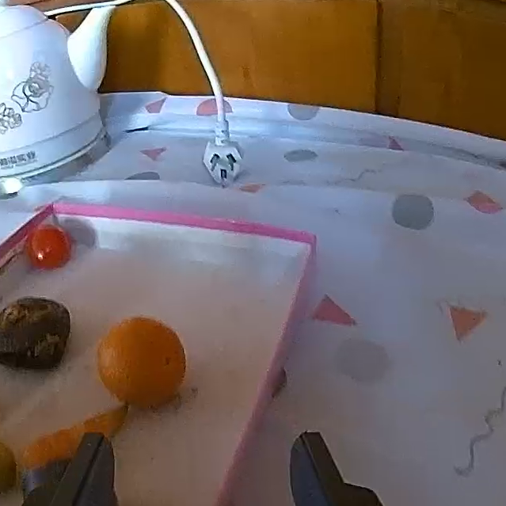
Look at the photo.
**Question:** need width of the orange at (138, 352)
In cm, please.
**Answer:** I'd put it at 3.8 centimeters.

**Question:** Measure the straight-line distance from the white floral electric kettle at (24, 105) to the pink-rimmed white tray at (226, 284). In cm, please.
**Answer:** approx 25.3 centimeters

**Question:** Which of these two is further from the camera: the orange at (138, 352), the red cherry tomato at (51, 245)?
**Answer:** The red cherry tomato lies farther out.

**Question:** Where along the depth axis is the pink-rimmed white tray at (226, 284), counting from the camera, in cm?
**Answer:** Maybe 28.0 centimeters.

